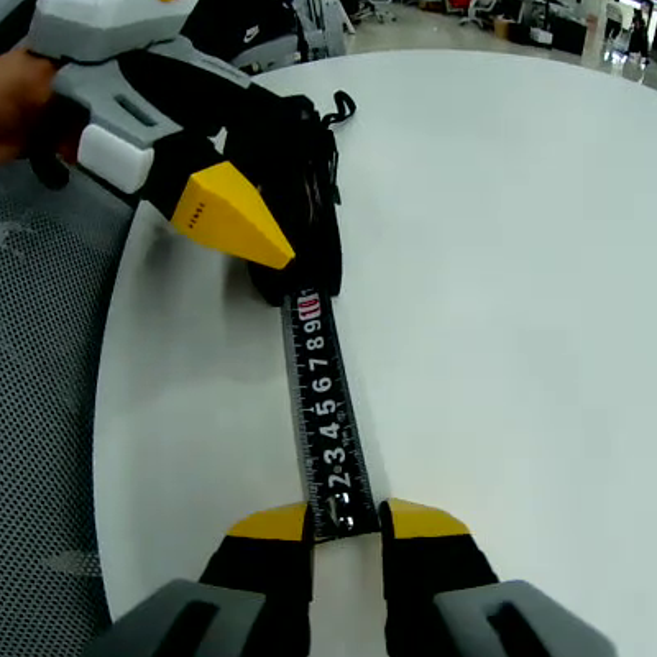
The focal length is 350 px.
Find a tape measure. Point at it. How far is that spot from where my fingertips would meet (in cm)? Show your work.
Where the fingertips would meet: at (362, 499), depth ~ 12.5 cm
Tape measure: at (329, 434), depth ~ 12.3 cm
Forward = object depth - fingertip depth = 12.3 - 12.5 = -0.2 cm
Right of the fingertips ~ -1.2 cm
Down from the fingertips ~ -2.7 cm
Straight-line distance = sqrt(forward**2 + right**2 + down**2) = sqrt((-0.2)**2 + (-1.2)**2 + (-2.7)**2) = 3.0 cm
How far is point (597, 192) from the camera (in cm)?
20.3
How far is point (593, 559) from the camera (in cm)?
10.1
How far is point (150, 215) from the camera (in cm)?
23.2
